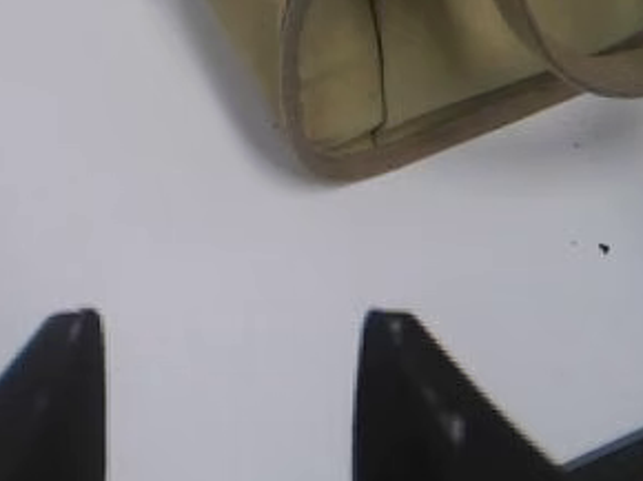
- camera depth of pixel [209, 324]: 37 cm.
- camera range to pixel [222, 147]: 41 cm.
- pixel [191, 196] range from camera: 40 cm.
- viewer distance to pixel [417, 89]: 39 cm.
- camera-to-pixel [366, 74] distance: 38 cm.
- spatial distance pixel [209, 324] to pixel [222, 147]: 7 cm.
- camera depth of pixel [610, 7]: 42 cm.
